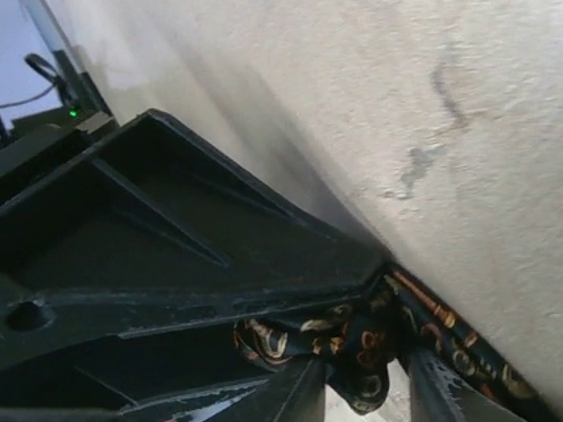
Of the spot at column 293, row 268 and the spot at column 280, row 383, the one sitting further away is the spot at column 293, row 268.
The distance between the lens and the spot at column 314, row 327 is 141 millimeters.
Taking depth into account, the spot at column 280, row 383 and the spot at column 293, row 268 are 44 millimeters apart.
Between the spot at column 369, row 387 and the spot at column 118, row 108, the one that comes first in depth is the spot at column 369, row 387.
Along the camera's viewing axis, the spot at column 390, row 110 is 124 millimeters out.
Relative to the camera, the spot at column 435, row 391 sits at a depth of 107 millimeters.
